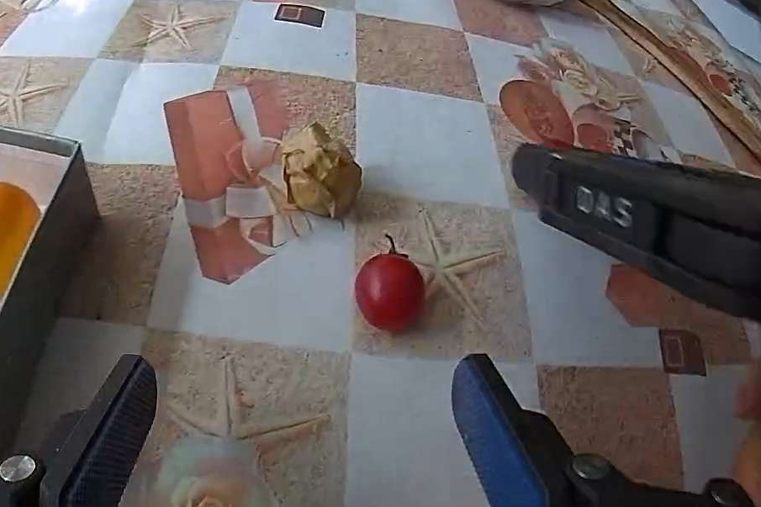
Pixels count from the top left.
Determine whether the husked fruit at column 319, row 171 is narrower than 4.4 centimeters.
Yes
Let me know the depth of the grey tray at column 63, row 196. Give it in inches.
5.8 inches
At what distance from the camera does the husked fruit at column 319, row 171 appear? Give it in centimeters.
17.1 centimeters
